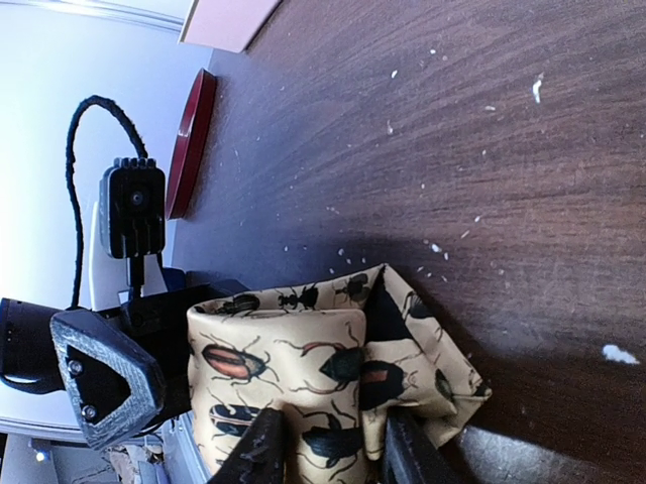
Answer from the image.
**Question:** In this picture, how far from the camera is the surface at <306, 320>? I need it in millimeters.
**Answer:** 84 mm.

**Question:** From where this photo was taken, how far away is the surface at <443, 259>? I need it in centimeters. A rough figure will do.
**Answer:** 10 cm.

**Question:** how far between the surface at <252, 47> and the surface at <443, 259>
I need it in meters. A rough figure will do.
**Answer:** 0.36 m.

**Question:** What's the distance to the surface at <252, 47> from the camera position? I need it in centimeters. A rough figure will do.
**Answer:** 35 cm.

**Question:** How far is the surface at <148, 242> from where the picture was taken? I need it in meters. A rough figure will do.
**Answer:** 0.17 m.

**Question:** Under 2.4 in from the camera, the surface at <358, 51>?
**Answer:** No.

